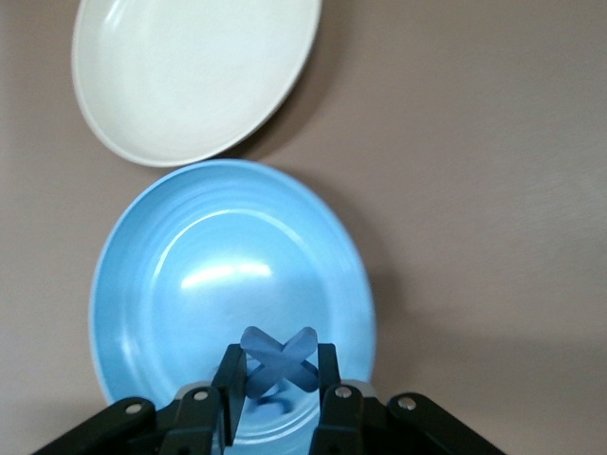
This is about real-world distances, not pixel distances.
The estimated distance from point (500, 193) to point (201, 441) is 0.184 m.
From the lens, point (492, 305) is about 0.195 m away.
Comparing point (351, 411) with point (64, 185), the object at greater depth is point (64, 185).
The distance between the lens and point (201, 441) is 0.088 m.
